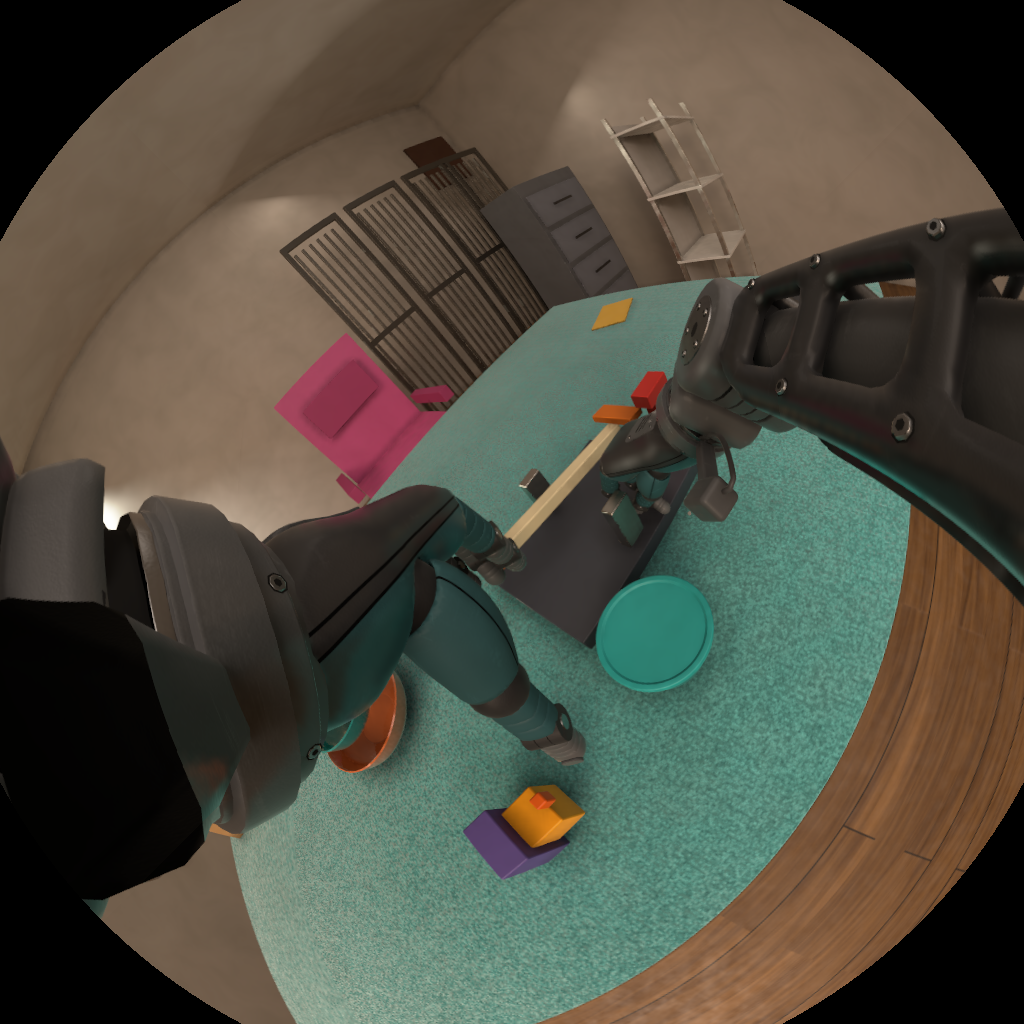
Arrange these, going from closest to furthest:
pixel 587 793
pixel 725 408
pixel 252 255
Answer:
pixel 725 408
pixel 587 793
pixel 252 255

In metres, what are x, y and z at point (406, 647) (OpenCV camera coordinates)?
(-0.028, 0.036, 0.086)

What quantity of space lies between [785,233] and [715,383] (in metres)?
2.944

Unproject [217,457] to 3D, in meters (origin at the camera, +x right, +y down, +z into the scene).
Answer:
(-2.193, -0.406, 1.928)

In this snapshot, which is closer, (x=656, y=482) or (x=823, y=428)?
(x=823, y=428)

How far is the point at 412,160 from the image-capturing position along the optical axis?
6.445 ft

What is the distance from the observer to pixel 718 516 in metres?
0.149

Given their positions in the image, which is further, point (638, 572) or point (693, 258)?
point (693, 258)

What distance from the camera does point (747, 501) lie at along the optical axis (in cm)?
33.6

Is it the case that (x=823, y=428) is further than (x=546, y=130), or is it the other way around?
(x=546, y=130)

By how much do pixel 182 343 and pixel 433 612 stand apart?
3036mm

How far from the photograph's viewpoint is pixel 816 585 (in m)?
0.239

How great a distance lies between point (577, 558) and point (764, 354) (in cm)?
32.4

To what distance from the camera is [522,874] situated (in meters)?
0.212

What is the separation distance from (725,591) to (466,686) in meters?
0.309

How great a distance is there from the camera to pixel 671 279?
2.438m

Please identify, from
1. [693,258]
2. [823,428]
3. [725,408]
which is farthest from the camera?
[693,258]

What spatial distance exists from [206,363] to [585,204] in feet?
9.957

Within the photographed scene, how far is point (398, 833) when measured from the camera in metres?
0.299

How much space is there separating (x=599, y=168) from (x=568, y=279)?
1.268 metres

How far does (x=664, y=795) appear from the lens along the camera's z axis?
0.212m

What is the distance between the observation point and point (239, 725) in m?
0.024

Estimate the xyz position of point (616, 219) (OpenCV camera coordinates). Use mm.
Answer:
(917, -2567, 2208)
